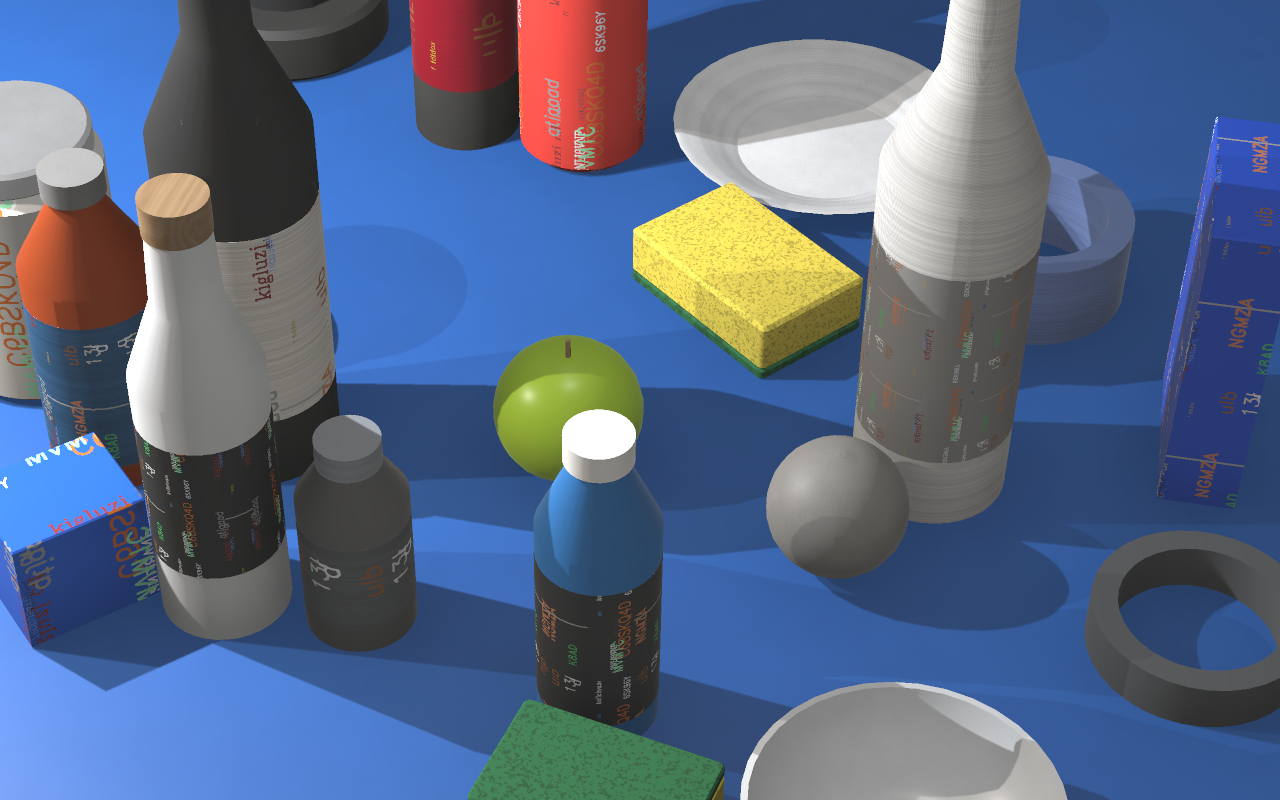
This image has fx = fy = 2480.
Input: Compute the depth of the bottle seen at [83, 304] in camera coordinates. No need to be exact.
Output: ~113 cm
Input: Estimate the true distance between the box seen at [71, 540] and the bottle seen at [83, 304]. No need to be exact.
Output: ~11 cm
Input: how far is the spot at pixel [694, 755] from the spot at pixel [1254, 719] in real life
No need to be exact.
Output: ~26 cm
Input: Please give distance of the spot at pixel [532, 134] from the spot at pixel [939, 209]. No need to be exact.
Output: ~38 cm
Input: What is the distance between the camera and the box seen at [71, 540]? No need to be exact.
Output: ~111 cm
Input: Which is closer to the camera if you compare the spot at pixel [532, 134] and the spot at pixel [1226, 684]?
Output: the spot at pixel [1226, 684]
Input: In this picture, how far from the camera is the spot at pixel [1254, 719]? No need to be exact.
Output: ~111 cm
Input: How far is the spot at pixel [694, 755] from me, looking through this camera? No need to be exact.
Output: ~105 cm
